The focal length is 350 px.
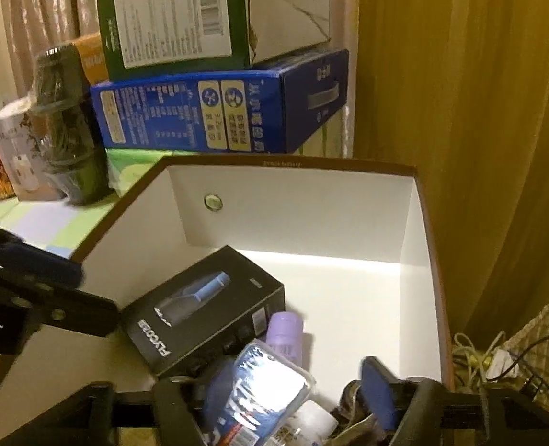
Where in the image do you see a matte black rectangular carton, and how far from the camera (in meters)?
(202, 309), 0.277 meters

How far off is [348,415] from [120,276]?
217 millimetres

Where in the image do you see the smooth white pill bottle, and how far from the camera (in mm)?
(302, 428), 184 mm

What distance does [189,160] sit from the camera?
0.350 m

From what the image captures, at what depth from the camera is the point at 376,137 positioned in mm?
543

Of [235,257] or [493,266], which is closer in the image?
[235,257]

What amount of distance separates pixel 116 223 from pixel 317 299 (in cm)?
19.7

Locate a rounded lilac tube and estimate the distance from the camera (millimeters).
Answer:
(283,334), 272 millimeters

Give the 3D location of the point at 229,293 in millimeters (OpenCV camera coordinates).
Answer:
(-37, 57, 288)

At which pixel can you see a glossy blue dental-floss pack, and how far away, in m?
(255,400), 0.208 m

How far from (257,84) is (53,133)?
34.4cm

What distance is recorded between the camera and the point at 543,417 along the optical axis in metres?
0.055

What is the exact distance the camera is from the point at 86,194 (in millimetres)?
525

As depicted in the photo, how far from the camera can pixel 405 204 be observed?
0.321m

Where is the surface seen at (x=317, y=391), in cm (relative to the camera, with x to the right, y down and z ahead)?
(3.3, 13.0, 25.6)

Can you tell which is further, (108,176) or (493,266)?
(493,266)

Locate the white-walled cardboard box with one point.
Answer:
(412, 214)

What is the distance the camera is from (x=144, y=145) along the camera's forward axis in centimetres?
43.3

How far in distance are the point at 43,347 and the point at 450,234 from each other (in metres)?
0.632

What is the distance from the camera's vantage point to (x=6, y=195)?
23.65 inches

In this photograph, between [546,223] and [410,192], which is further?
[546,223]

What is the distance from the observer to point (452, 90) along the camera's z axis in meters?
0.464
